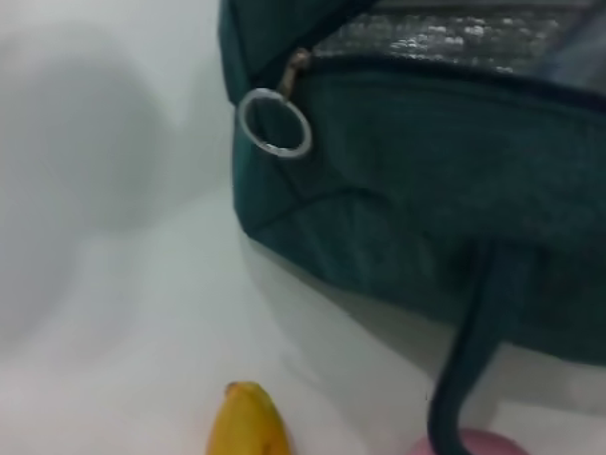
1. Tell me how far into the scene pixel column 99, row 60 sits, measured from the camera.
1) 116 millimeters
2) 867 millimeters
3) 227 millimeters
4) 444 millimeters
4
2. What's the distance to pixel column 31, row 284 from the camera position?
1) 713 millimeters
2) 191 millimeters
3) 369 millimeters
3
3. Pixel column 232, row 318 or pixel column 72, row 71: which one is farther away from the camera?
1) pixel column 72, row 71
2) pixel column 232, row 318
1
